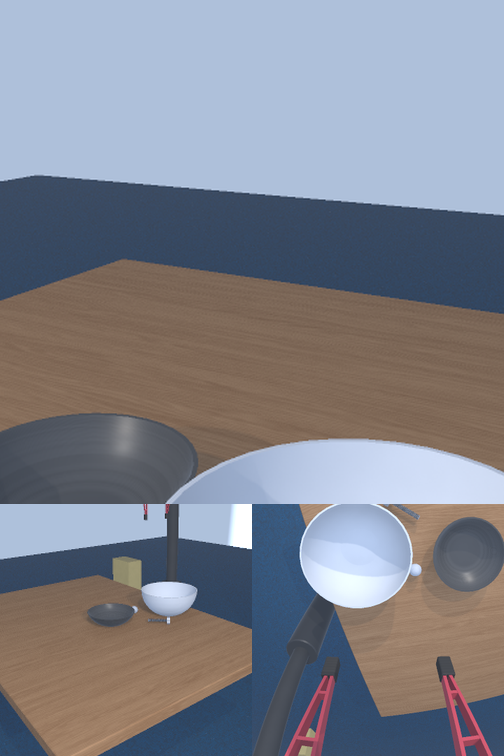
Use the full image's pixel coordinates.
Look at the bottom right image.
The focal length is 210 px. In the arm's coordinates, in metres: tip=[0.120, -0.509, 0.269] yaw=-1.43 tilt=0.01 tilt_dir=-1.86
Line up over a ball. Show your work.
Ball: at (415, 570)
Going straight down, the gripper lands at: (386, 549)
Error right in the image ≈ 0.056 m
Error up in the image ≈ -0.037 m
Image right, in the arm's axes = (cos(yaw), sin(yaw)) = (cos(-1.43), sin(-1.43)) = (0.140, -0.990)
Image up, in the arm's axes = (-sin(yaw), cos(yaw)) = (0.990, 0.140)
Move = error right × image right + error up × image up = 0.056 × (0.140, -0.990) + (-0.037) × (0.990, 0.140) = (-0.029, -0.061) m
Goal = tip + move = (0.120, -0.509) + (-0.029, -0.061) = (0.091, -0.570) m
Length of the move = √((-0.029)² + (-0.061)²) = 0.068 m
Lined up to begin with (within 0.02 m)? 0.068 ≥ 0.02, so no
